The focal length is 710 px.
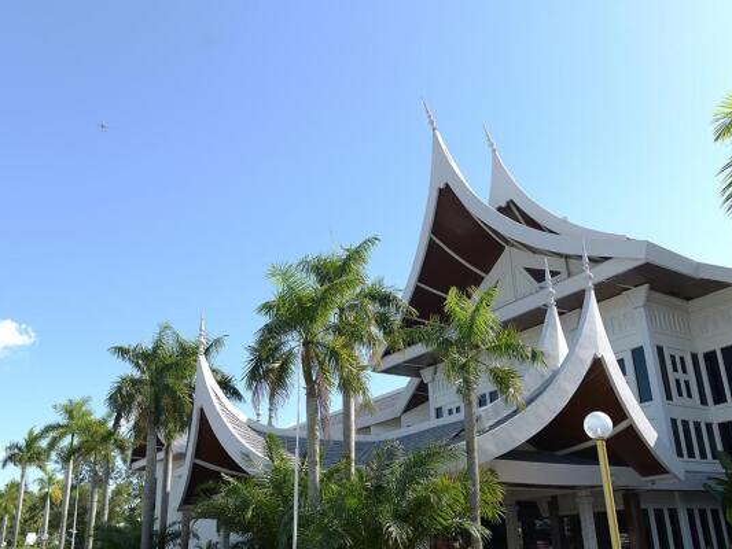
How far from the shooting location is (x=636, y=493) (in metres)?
19.9

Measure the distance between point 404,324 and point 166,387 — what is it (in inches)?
419

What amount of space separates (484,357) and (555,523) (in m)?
7.69

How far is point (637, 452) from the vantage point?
18409 mm

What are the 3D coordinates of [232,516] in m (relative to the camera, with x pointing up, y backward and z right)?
(-5.50, -16.12, -3.02)

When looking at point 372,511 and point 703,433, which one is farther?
point 703,433

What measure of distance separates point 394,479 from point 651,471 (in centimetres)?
850

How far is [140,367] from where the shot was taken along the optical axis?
2506 cm

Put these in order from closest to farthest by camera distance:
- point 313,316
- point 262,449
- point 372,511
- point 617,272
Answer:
1. point 372,511
2. point 313,316
3. point 262,449
4. point 617,272

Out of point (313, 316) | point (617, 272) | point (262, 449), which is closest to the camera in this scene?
point (313, 316)

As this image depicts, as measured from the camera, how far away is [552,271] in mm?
26551

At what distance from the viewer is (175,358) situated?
24.8 metres

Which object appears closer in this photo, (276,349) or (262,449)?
(276,349)

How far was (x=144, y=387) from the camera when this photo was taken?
24446 millimetres

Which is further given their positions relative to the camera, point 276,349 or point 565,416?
point 565,416

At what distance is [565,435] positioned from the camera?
19311 mm

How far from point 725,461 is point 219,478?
1498 centimetres

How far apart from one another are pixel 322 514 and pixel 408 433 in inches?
313

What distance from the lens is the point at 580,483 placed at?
18014 millimetres

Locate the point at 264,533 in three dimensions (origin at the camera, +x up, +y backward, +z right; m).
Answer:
(-5.81, -15.98, -2.28)

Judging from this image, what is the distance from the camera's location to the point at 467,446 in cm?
1430

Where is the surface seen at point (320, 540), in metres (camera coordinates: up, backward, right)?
(-4.71, -12.63, -0.80)

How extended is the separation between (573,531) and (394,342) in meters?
11.4
